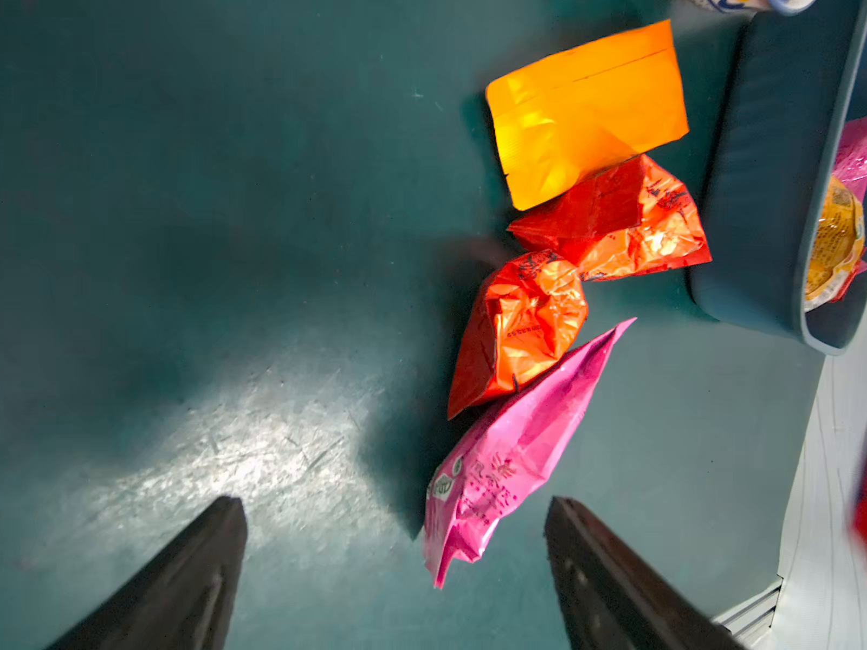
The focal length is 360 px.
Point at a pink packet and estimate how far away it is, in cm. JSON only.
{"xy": [502, 461], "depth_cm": 15.1}
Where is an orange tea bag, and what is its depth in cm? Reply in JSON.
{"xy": [588, 106], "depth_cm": 17.0}
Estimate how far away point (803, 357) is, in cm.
42.7
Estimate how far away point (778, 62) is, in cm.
22.9
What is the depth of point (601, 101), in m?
0.171
